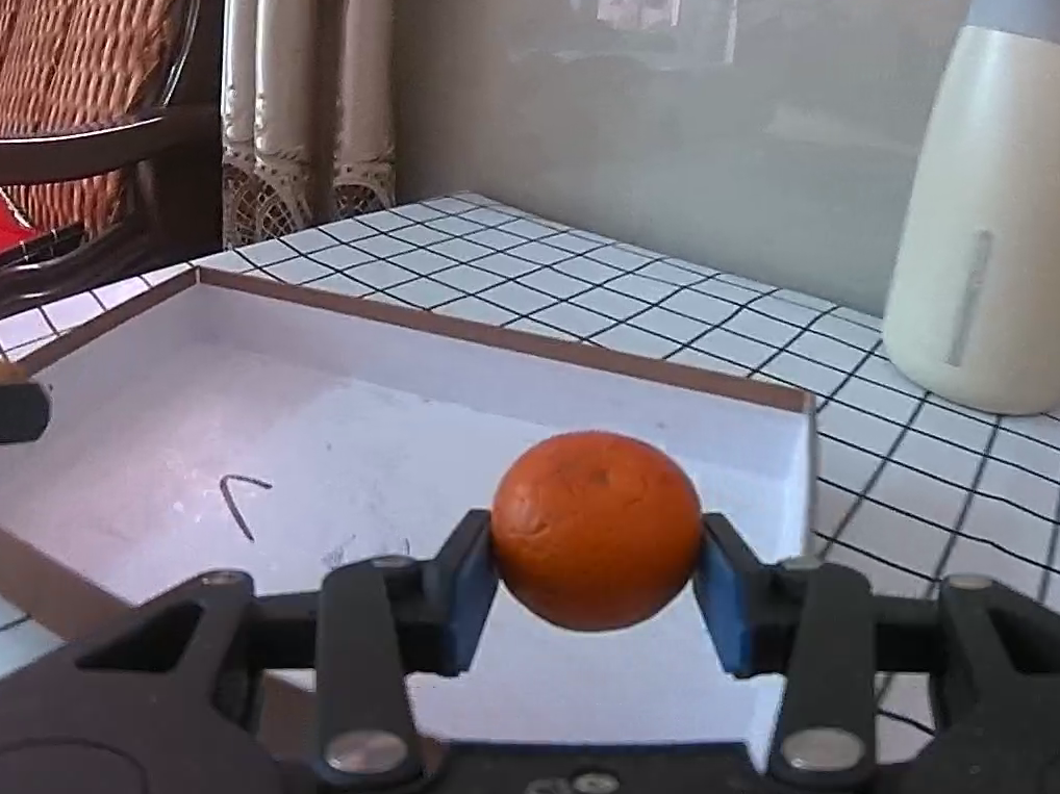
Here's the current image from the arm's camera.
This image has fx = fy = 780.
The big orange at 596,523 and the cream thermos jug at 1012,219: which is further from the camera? The cream thermos jug is the more distant one.
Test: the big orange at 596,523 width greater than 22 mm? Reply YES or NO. YES
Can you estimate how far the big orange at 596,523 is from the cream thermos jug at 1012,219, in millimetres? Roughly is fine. ~350 mm
